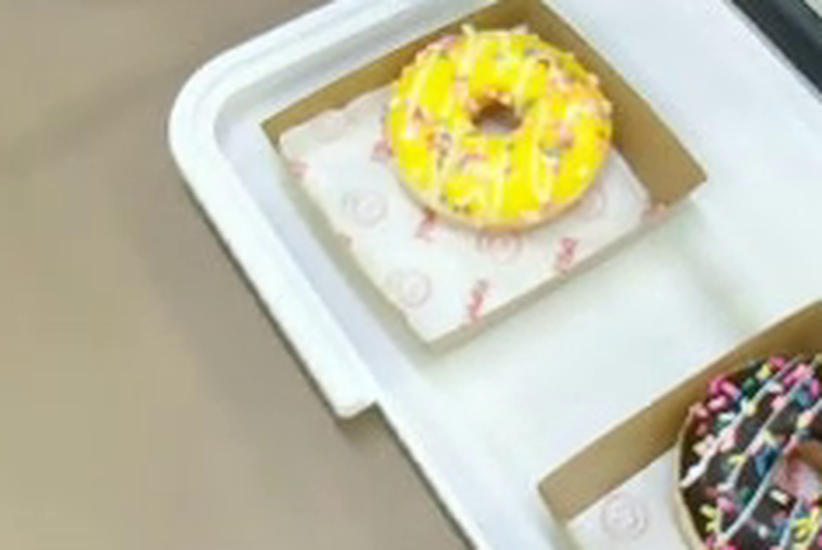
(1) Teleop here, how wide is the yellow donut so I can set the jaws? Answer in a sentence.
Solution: The width across the yellow donut works out to 9.4 cm.
